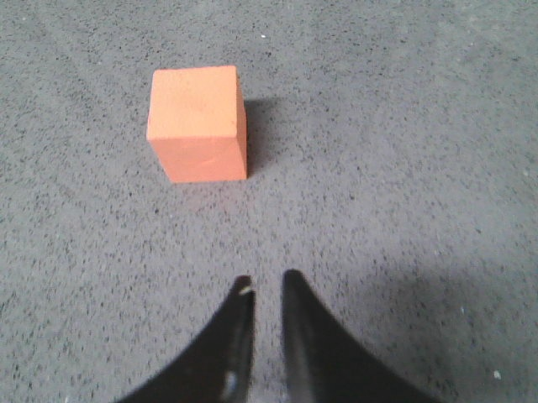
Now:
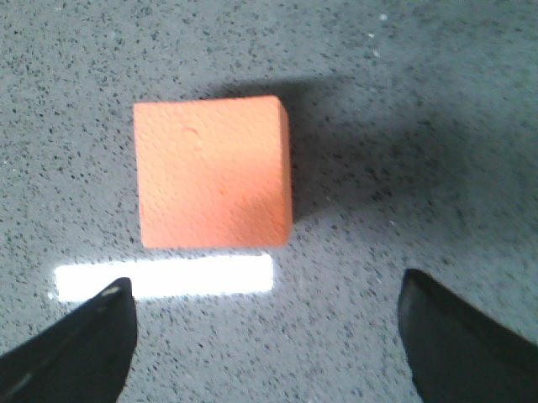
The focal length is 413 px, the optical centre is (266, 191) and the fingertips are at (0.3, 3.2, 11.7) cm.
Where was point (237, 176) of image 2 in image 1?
[209, 102]
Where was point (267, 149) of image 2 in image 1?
[228, 90]
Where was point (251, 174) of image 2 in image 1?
[217, 101]
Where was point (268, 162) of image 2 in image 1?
[228, 95]
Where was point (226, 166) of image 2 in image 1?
[203, 97]
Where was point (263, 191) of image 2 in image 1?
[223, 108]
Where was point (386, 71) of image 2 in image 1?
[306, 95]
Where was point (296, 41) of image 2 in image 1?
[252, 81]
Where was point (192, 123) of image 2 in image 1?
[186, 78]
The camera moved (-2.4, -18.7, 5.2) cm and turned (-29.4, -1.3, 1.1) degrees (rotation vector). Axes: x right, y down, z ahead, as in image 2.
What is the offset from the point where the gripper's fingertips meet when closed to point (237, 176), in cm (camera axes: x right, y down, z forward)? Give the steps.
Same point in image 1: (209, 102)
Lens distortion: small
With the camera's turn undone = (209, 102) rotated by (29.4, 1.3, -1.1) degrees = (198, -173)
Parallax in y = -173 − 176 = -349 px
Pixels from centre = -173 − 191 = -364 px
Depth = (focal length × move down − pixels from centre × move ahead) ÷ parallax = (413 × (-18.7) − (-364) × 5.2) ÷ (-349) = (-7723.1 − (-1892.8)) ÷ (-349) = -5830.3 ÷ (-349) = 16.7 cm
Right of the camera = (x − centre x) × depth ÷ focal length = (237 − 266) × 16.7 ÷ 413 = -1.2 cm
Down from the camera = (y − centre y) × depth ÷ focal length = (176 − 191) × 16.7 ÷ 413 = -0.6 cm
From the fingertips = (right, down, depth) − fingertips = (-1.2, -0.6, 16.7) − (0.3, 3.2, 11.7) = (-1.5, -3.8, 5.0) cm
Between the fingers? no
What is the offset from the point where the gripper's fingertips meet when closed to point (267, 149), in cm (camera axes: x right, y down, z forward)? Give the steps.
Same point in image 1: (228, 90)
Lens distortion: small
With the camera's turn undone = (228, 90) rotated by (29.4, 1.3, -1.1) degrees = (222, -194)
Parallax in y = -194 − 149 = -343 px
Pixels from centre = -194 − 191 = -385 px
Depth = (focal length × move down − pixels from centre × move ahead) ÷ parallax = (413 × (-18.7) − (-385) × 5.2) ÷ (-343) = (-7723.1 − (-2002)) ÷ (-343) = -5721.1 ÷ (-343) = 16.7 cm
Right of the camera = (x − centre x) × depth ÷ focal length = (267 − 266) × 16.7 ÷ 413 = 0.0 cm
Down from the camera = (y − centre y) × depth ÷ focal length = (149 − 191) × 16.7 ÷ 413 = -1.7 cm
From the fingertips = (right, down, depth) − fingertips = (0.0, -1.7, 16.7) − (0.3, 3.2, 11.7) = (-0.3, -4.9, 5.0) cm
Between the fingers? no
